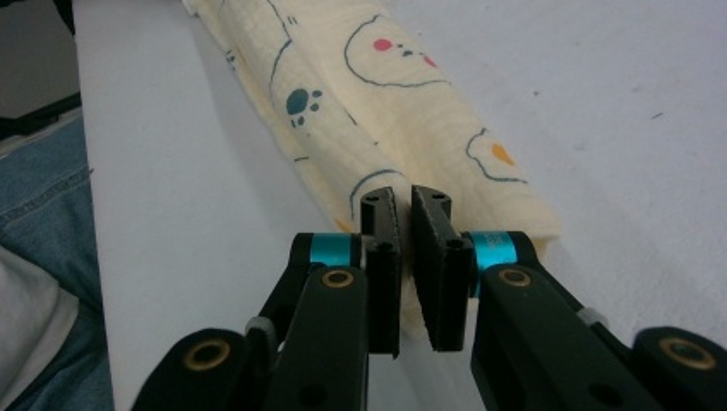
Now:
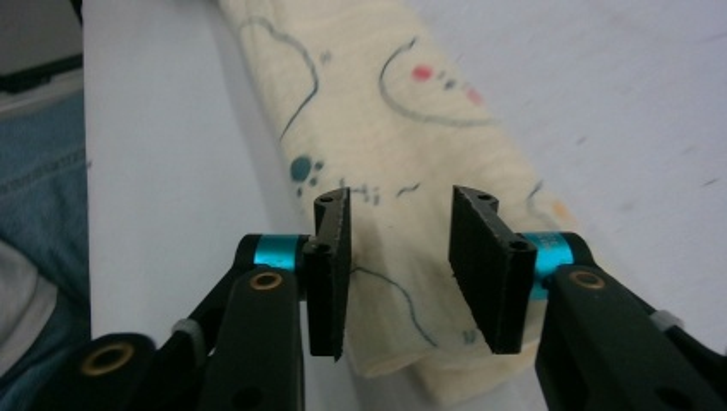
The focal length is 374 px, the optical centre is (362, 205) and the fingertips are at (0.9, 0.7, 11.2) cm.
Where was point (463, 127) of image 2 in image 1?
[418, 88]
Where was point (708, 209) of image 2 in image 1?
[657, 139]
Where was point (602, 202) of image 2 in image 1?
[556, 146]
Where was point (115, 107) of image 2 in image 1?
[111, 115]
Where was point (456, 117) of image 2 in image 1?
[412, 80]
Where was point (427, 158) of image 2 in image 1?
[385, 117]
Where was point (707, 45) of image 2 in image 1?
out of view
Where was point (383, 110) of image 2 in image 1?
[347, 77]
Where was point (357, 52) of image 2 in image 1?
[324, 27]
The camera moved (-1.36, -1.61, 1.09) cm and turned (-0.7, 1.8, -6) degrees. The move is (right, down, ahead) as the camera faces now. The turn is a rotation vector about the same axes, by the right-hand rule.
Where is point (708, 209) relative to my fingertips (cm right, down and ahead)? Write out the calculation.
Match in image 1: (657, 139)
Lens distortion: small
Corrected for the turn = (657, 139) rotated by (0.7, -1.8, 6) degrees = (644, 166)
Shift in x = 644 - 708 = -64 px
Pixels from centre = 644 - 362 = 282 px
Depth = (focal length * move right - pixels from centre * move ahead) / shift = (374 * (-1.36) - 282 * 1.09) / (-64) = (-508.64 - 307.38) / (-64) = -816.02 / (-64) = 12.8 cm
Right of the camera: about 12.0 cm
Down from the camera: about 0.2 cm
From the fingertips = (right, down, depth) - fingertips = (12.0, 0.2, 12.8) - (0.9, 0.7, 11.2) = (11.1, -0.5, 1.6) cm
Between the fingers? no
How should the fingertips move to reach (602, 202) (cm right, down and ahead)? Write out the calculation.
Match in image 1: (556, 146)
Lens distortion: small
Corrected for the turn = (556, 146) rotated by (0.7, -1.8, 6) degrees = (547, 162)
Shift in x = 547 - 602 = -55 px
Pixels from centre = 547 - 362 = 185 px
Depth = (focal length * move right - pixels from centre * move ahead) / shift = (374 * (-1.36) - 185 * 1.09) / (-55) = (-508.64 - 201.65) / (-55) = -710.29 / (-55) = 12.9 cm
Right of the camera = (x - centre x) * depth / focal length = (602 - 362) * 12.9 / 374 = 8.3 cm
Down from the camera = (y - centre y) * depth / focal length = (202 - 205) * 12.9 / 374 = -0.1 cm
From the fingertips = (right, down, depth) - fingertips = (8.3, -0.1, 12.9) - (0.9, 0.7, 11.2) = (7.4, -0.8, 1.7) cm
Between the fingers? no
